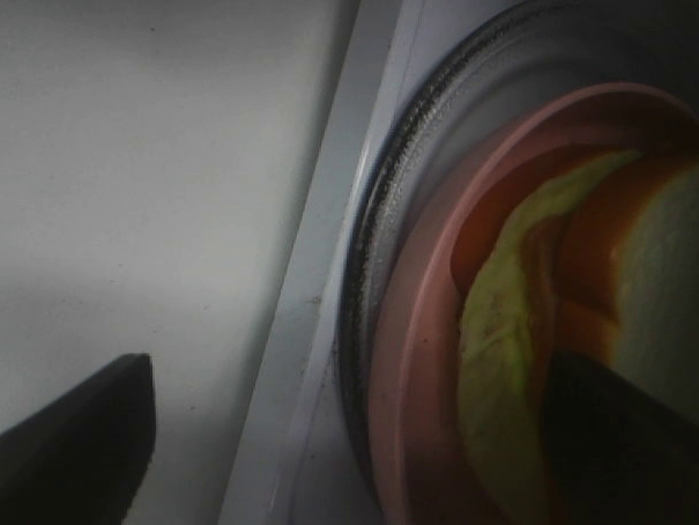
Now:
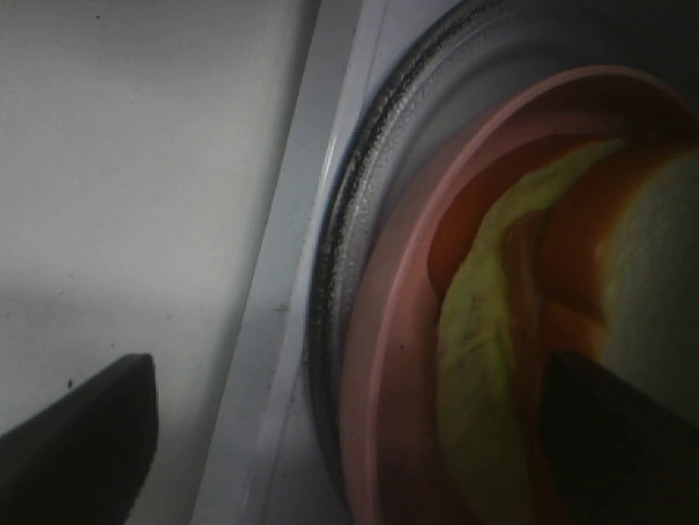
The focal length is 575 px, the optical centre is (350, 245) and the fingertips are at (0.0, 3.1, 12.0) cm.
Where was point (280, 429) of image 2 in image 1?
[311, 413]
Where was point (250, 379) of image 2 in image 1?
[283, 366]
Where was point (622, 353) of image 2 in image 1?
[633, 349]
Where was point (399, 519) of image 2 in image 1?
[419, 501]
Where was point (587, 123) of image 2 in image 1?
[604, 134]
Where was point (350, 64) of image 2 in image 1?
[384, 76]
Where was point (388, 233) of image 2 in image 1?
[417, 232]
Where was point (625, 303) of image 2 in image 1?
[638, 303]
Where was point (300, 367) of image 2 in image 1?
[331, 356]
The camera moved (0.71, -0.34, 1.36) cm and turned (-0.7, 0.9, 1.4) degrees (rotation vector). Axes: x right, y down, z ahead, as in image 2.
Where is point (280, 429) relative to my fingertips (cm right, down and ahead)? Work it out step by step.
Same point in image 1: (311, 413)
Lens distortion: small
With the camera's turn undone = (311, 413) rotated by (0.7, -0.9, -1.4) degrees = (306, 407)
Disparity in x = 306 - 280 = 26 px
Pixels from centre = 306 - 350 = -44 px
Depth = (focal length · move right - pixels from centre · move ahead) / disparity = (575 · 0.71 - (-44) · 1.36) / 26 = (408.25 - (-59.84)) / 26 = 468.09 / 26 = 18.0 cm
Right of the camera = (x - centre x) · depth / focal length = (280 - 350) · 18.0 / 575 = -2.2 cm
Down from the camera = (y - centre y) · depth / focal length = (429 - 245) · 18.0 / 575 = 5.8 cm
Offset = (right, down, depth) - fingertips = (-2.2, 5.8, 18.0) - (0.0, 3.1, 12.0) = (-2.2, 2.7, 6.0) cm
Would the fingertips close on that exact spot? no
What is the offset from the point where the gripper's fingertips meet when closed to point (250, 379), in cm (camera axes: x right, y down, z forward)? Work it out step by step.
Same point in image 1: (283, 366)
Lens distortion: small
With the camera's turn undone = (283, 366) rotated by (0.7, -0.9, -1.4) degrees = (277, 361)
Disparity in x = 277 - 250 = 27 px
Pixels from centre = 277 - 350 = -73 px
Depth = (focal length · move right - pixels from centre · move ahead) / disparity = (575 · 0.71 - (-73) · 1.36) / 27 = (408.25 - (-99.28)) / 27 = 507.53 / 27 = 18.8 cm
Right of the camera = (x - centre x) · depth / focal length = (250 - 350) · 18.8 / 575 = -3.3 cm
Down from the camera = (y - centre y) · depth / focal length = (379 - 245) · 18.8 / 575 = 4.4 cm
Offset = (right, down, depth) - fingertips = (-3.3, 4.4, 18.8) - (0.0, 3.1, 12.0) = (-3.3, 1.3, 6.8) cm
Would the fingertips close on that exact spot? no
